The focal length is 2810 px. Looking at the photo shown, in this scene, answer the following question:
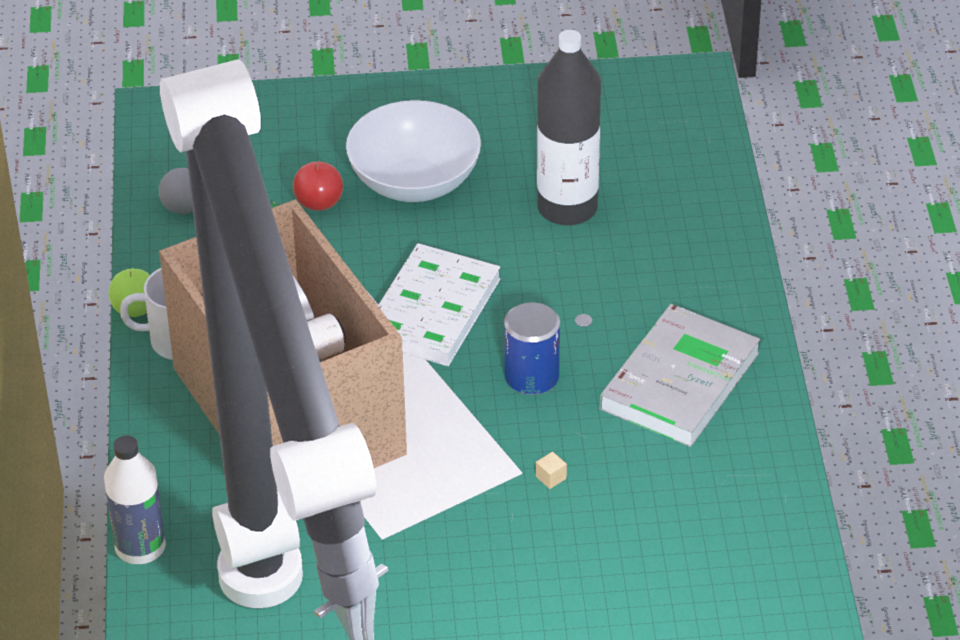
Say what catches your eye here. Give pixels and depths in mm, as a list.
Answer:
- book (437, 301): 3890 mm
- block (551, 470): 3660 mm

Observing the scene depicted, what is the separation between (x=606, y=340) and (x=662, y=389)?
143 millimetres

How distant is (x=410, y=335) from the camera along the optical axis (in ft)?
12.608

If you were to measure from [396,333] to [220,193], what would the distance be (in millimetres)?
632

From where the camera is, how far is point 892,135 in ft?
18.172

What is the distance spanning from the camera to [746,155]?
4.138 m

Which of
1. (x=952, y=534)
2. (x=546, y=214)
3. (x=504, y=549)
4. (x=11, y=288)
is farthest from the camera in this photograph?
(x=952, y=534)

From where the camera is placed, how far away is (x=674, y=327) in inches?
151.38

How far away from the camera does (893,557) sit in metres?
4.766

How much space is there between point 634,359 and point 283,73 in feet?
6.771

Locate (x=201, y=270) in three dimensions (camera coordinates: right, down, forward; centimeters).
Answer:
(-31.6, -5.6, 318.9)

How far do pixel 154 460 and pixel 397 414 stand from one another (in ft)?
1.099

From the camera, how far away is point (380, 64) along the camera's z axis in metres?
5.713

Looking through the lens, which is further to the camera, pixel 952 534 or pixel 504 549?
pixel 952 534

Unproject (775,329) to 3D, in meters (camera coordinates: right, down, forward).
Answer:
(0.408, 0.013, 3.880)

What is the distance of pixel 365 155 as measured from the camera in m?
4.109

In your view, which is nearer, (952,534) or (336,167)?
(336,167)

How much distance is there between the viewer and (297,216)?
3.731 metres
